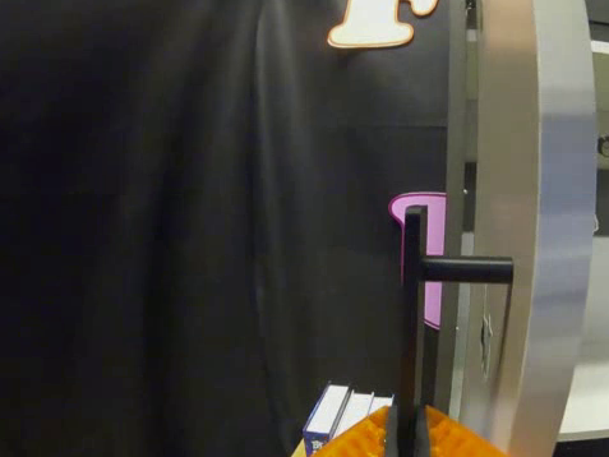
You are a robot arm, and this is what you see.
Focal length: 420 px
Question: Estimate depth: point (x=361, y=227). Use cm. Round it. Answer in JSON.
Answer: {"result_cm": 70}

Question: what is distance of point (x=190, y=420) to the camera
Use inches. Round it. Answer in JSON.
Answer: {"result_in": 29}

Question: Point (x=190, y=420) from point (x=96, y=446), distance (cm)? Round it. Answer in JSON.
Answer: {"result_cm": 25}

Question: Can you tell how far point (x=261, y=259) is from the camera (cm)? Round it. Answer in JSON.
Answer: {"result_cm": 76}

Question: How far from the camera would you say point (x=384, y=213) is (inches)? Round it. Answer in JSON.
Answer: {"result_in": 27}

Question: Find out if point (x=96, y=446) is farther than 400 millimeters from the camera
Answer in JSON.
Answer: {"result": true}

